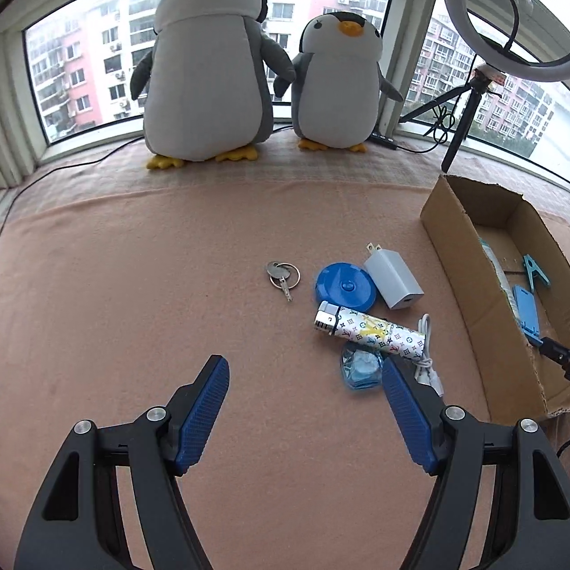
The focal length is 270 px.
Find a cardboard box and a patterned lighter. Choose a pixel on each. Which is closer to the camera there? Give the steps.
Cardboard box: at (525, 384), depth: about 13.9 cm
Patterned lighter: at (389, 337), depth: about 17.8 cm
Depths: 13.9 < 17.8
Closer: cardboard box
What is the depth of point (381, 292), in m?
0.212
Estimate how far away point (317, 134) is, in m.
0.334
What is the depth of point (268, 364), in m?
0.185
